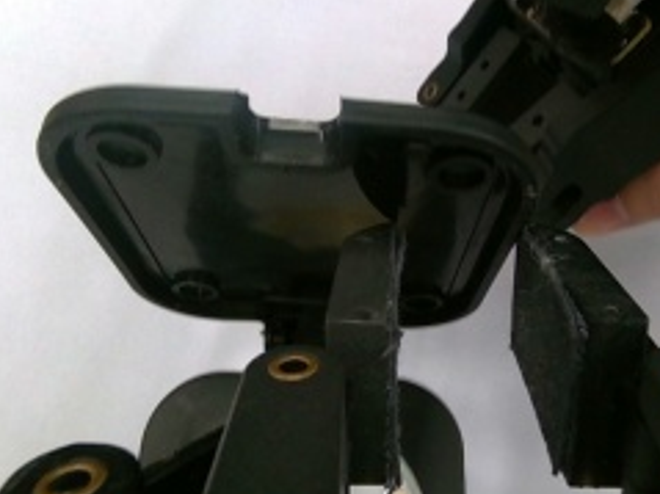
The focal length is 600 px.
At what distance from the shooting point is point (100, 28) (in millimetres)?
298

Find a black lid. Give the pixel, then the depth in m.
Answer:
[269, 197], 0.089 m

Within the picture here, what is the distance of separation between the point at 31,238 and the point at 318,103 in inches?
5.26

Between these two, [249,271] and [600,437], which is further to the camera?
[249,271]

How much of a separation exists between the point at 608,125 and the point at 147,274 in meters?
0.101

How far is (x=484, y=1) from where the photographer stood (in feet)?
0.534

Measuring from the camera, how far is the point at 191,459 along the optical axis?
0.239 feet

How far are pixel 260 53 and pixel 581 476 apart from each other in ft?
0.846

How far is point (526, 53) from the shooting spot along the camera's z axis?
153mm

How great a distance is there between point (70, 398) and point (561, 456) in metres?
0.192

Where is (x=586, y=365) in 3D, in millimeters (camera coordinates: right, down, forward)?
(33, 15, 74)

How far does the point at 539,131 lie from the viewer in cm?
13.8

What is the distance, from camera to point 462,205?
0.089 meters

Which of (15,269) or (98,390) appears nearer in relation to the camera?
(98,390)

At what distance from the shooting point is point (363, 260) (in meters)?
0.089

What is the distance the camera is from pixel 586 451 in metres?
0.077

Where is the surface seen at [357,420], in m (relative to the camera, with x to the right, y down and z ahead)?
(0.004, 0.023, 0.079)

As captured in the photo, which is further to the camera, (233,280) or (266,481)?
(233,280)
